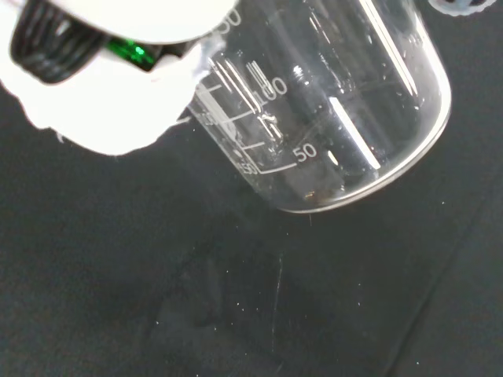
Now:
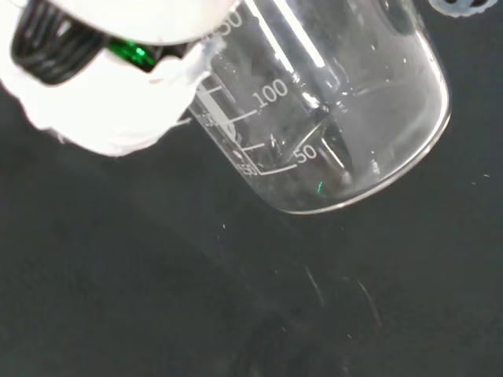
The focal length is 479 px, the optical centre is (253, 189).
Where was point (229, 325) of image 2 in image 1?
[196, 221]
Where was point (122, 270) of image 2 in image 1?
[100, 165]
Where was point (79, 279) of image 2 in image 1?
[58, 171]
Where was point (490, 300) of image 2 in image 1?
[399, 207]
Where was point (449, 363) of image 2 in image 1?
[360, 255]
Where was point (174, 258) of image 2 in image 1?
[150, 156]
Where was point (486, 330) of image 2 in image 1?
[391, 230]
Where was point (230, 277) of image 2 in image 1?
[200, 178]
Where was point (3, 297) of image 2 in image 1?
out of view
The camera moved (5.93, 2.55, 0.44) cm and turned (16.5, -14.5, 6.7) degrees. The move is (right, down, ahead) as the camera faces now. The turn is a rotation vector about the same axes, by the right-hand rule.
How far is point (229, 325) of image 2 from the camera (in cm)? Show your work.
Match in image 1: (196, 221)
Lens distortion: small
Corrected for the turn = (196, 221) rotated by (-16.5, 14.5, -6.7) degrees = (332, 367)
Parallax in x = 332 - 229 = 103 px
Pixels from centre = 332 - 253 = 79 px
Depth = (focal length * move right - pixels from centre * move ahead) / parallax = (479 * 5.93 - 79 * 0.44) / 103 = (2840.47 - 34.76) / 103 = 2805.71 / 103 = 27.2 cm
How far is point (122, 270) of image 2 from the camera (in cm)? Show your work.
Match in image 1: (100, 165)
Lens distortion: small
Corrected for the turn = (100, 165) rotated by (-16.5, 14.5, -6.7) degrees = (230, 314)
Parallax in x = 230 - 122 = 108 px
Pixels from centre = 230 - 253 = -23 px
Depth = (focal length * move right - pixels from centre * move ahead) / parallax = (479 * 5.93 - (-23) * 0.44) / 108 = (2840.47 - (-10.12)) / 108 = 2850.59 / 108 = 26.4 cm
